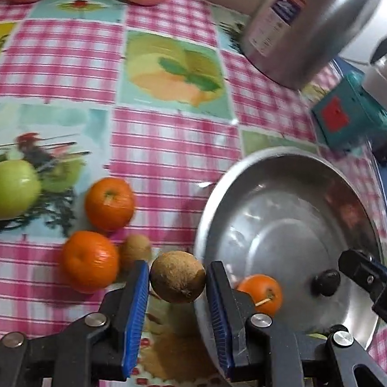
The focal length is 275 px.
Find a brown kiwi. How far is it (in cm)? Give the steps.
Position in the image: (178, 276)
Edges: (175, 303), (180, 250)
Size in the image = √((180 - 175)² + (303 - 250)²) = 53 px
Actual size ≈ 2.4 cm
Distance from the camera = focal length · actual size / size in the image = 275 · 2.4 / 53 = 12.5 cm
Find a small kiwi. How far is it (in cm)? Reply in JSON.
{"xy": [134, 251], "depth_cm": 17.7}
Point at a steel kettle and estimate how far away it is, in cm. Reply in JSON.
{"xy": [325, 9], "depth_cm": 22.0}
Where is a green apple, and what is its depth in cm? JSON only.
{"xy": [6, 191], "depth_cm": 15.3}
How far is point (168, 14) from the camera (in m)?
0.32
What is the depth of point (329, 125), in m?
0.31
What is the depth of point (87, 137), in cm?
21.8
